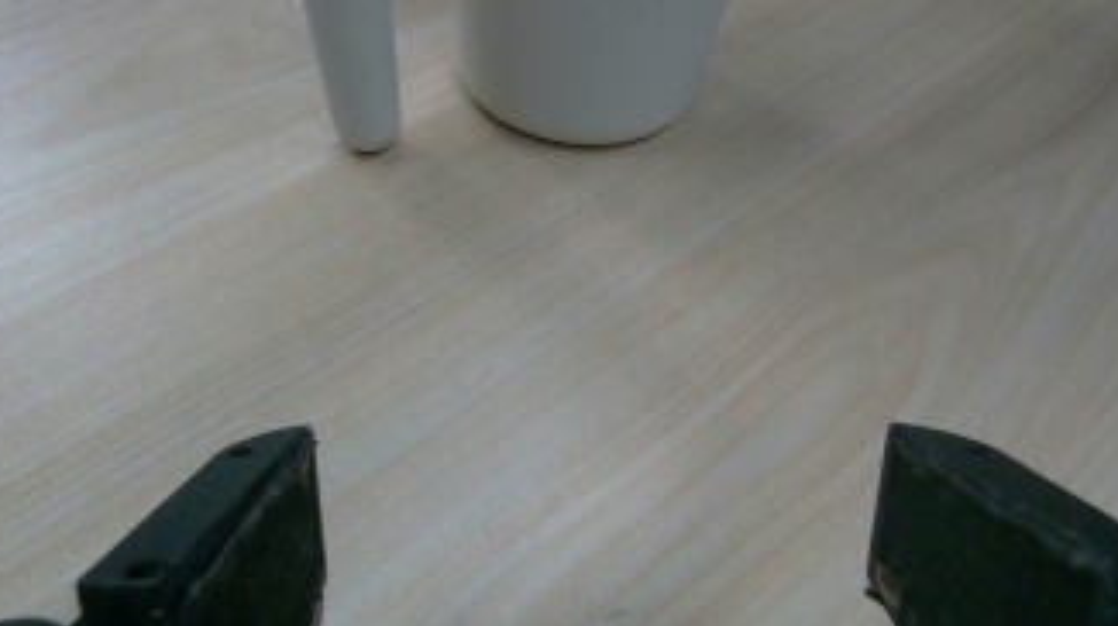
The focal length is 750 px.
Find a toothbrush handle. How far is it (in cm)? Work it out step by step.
Position in the image: (359, 84)
Endpoints: (324, 78), (392, 70)
Apparent size = sqrt((392 - 324)^2 + (78 - 70)^2) = 68 px
True size: about 1.6 cm
Depth = focal length * true size / apparent size = 750 * 1.6 / 68 = 17.6 cm
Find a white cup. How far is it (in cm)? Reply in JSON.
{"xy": [583, 70], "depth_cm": 18.5}
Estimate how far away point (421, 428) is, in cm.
15.2
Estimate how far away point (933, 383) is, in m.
0.17
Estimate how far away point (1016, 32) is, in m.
0.26
